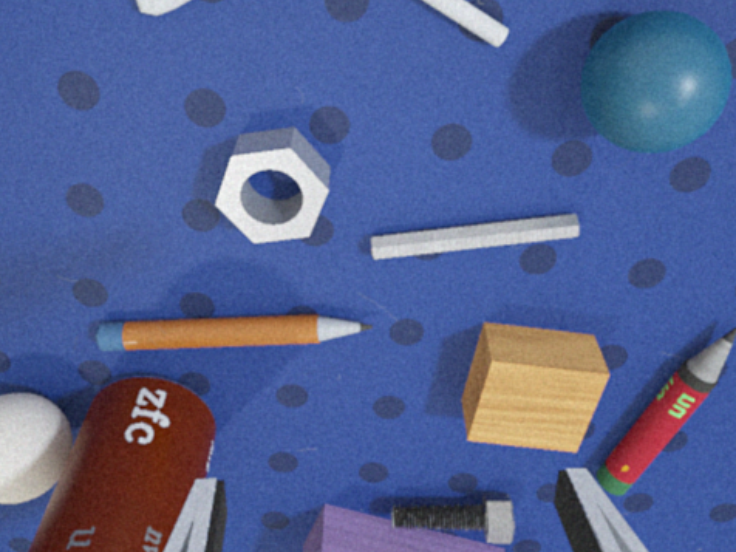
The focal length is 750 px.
Q: As seen in the photo, which lies farther from the camera: the nut located at (268, 211) or the ball located at (656, 81)?
A: nut
Q: Looking at this photo, what's the depth of the can located at (115, 504)? Report lengths in millimeters.
A: 250
Q: Distance of the marker located at (664, 416) from the lens? Report lengths in millimeters.
A: 303
Q: I want to know how far the spot at (568, 387) is from the camera. Report lengths in millimeters.
A: 280
Q: camera distance: the spot at (51, 504) less than the spot at (274, 374)? (Y/N)
A: Y
Q: Give the depth of the pen located at (221, 331) relative to the camera. Report lengths in millimeters.
A: 281
Q: Roughly how far is the nut located at (268, 211) from the block located at (532, 387) in the actual scene? Report lengths in millimeters.
A: 116
